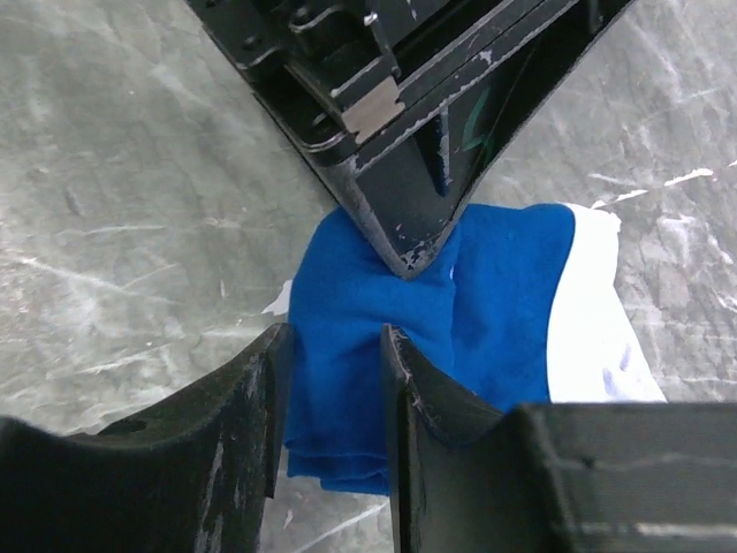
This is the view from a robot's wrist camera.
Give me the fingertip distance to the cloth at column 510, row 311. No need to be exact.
The fingertips are 6 cm from the cloth at column 510, row 311.
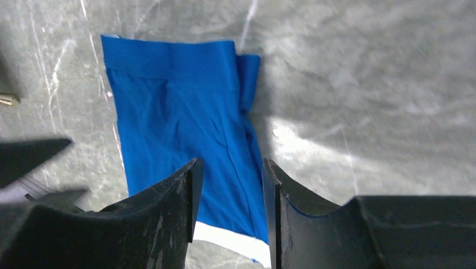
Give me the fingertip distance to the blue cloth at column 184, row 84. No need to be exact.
The fingertips are 9 cm from the blue cloth at column 184, row 84.
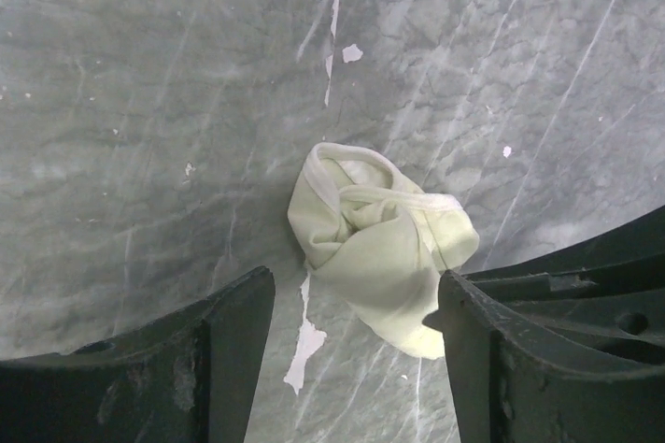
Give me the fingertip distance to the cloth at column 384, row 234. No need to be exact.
The fingertips are 2 cm from the cloth at column 384, row 234.
